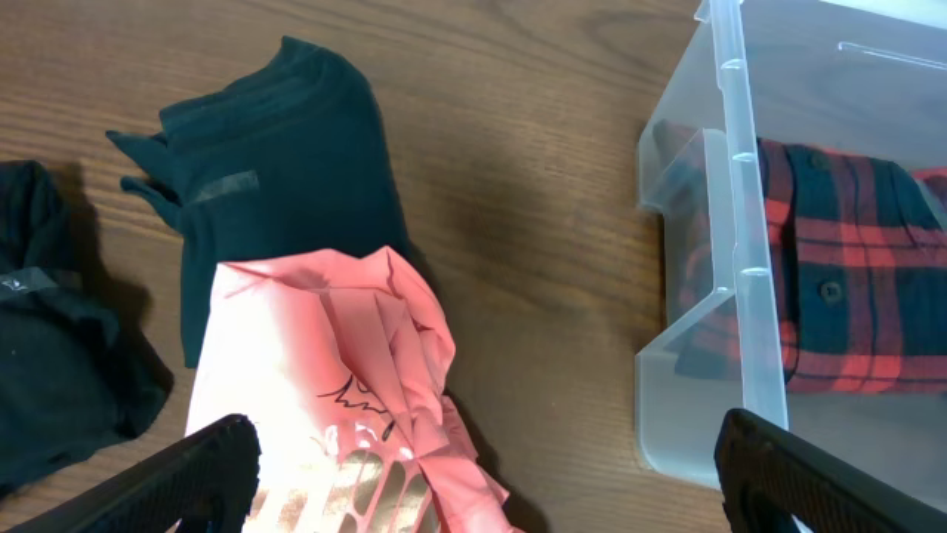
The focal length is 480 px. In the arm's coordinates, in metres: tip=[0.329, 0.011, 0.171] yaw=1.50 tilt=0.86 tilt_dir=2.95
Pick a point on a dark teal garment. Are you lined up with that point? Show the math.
Dark teal garment: pixel (264, 162)
Where the gripper would land, going straight down: (430, 455)
Gap right in the picture ≈ -0.104 m
Gap up in the picture ≈ 0.157 m
Picture right, in the arm's axes = (cos(yaw), sin(yaw)) = (cos(1.50), sin(1.50)) = (0.071, 0.997)
Picture up, in the arm's axes = (-sin(yaw), cos(yaw)) = (-0.997, 0.071)
Move = gap right × picture right + gap up × picture up = -0.104 × (0.071, 0.997) + 0.157 × (-0.997, 0.071) = (-0.164, -0.093) m
New position = tip + move = (0.329, 0.011) + (-0.164, -0.093) = (0.165, -0.082) m
Distance to move = √((-0.164)² + (-0.093)²) = 0.189 m
Lined up (within 0.02 m)? 0.189 ≥ 0.02, so no
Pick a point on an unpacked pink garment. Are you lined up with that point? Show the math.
Unpacked pink garment: pixel (327, 356)
Where the gripper would land, going straight down: (430, 455)
Gap right in the picture ≈ -0.048 m
Gap up in the picture ≈ 0.039 m
Picture right, in the arm's axes = (cos(yaw), sin(yaw)) = (cos(1.50), sin(1.50)) = (0.071, 0.997)
Picture up, in the arm's axes = (-sin(yaw), cos(yaw)) = (-0.997, 0.071)
Move = gap right × picture right + gap up × picture up = -0.048 × (0.071, 0.997) + 0.039 × (-0.997, 0.071) = (-0.042, -0.045) m
New position = tip + move = (0.329, 0.011) + (-0.042, -0.045) = (0.287, -0.034) m
Distance to move = √((-0.042)² + (-0.045)²) = 0.062 m
Lined up (within 0.02 m)? 0.062 ≥ 0.02, so no
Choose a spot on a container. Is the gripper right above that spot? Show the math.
Container: pixel (814, 73)
Where the gripper would land, going straight down: (430, 455)
Gap right in the picture ≈ 0.200 m
Gap up in the picture ≈ 0.201 m
Picture right, in the arm's axes = (cos(yaw), sin(yaw)) = (cos(1.50), sin(1.50)) = (0.071, 0.997)
Picture up, in the arm's axes = (-sin(yaw), cos(yaw)) = (-0.997, 0.071)
Move = gap right × picture right + gap up × picture up = 0.200 × (0.071, 0.997) + 0.201 × (-0.997, 0.071) = (-0.186, 0.214) m
New position = tip + move = (0.329, 0.011) + (-0.186, 0.214) = (0.143, 0.225) m
Distance to move = √((-0.186)² + 0.214²) = 0.284 m
Lined up (within 0.02 m)? 0.284 ≥ 0.02, so no
